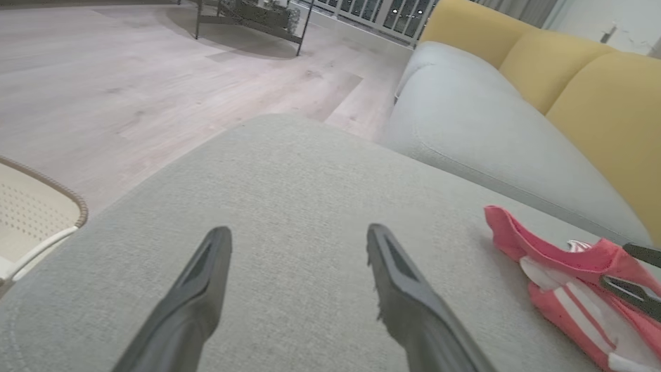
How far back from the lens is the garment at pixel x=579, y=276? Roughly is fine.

around 0.29 meters

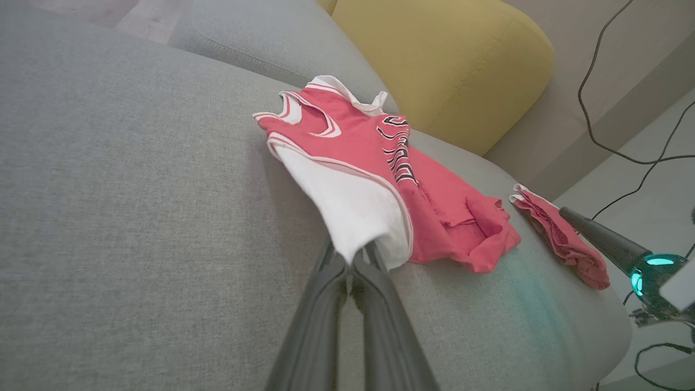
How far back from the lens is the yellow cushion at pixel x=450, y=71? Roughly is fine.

around 0.68 meters

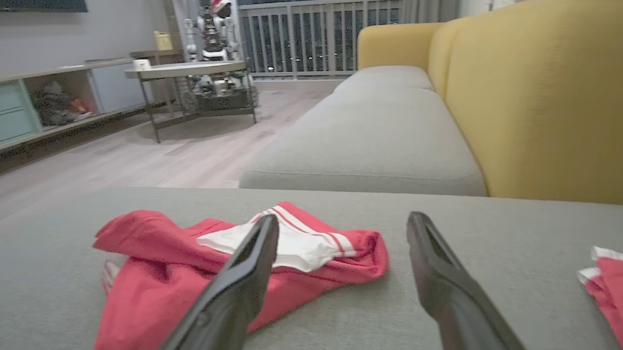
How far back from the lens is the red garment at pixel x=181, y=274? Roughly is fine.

around 0.30 meters

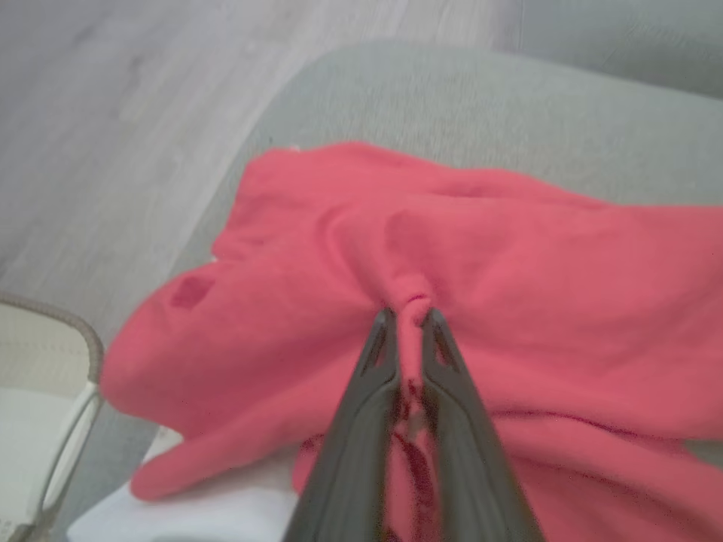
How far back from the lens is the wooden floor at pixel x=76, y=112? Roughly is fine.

around 0.75 meters

